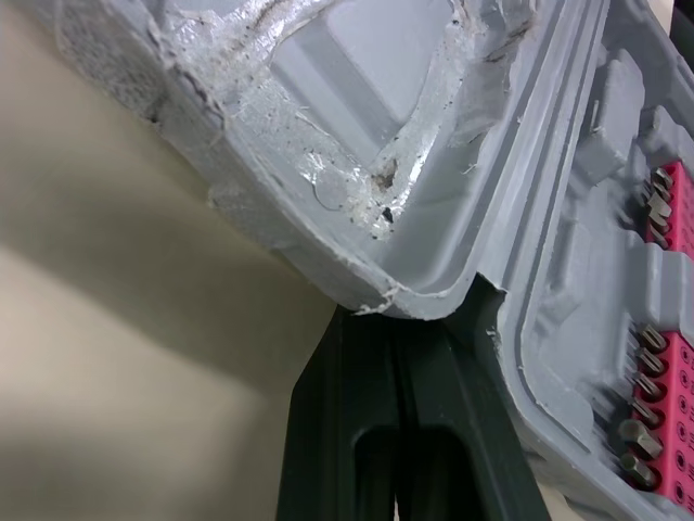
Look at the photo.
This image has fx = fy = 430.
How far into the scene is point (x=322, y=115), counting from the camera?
3 inches

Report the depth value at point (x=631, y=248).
6 inches

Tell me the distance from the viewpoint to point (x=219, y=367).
3 inches

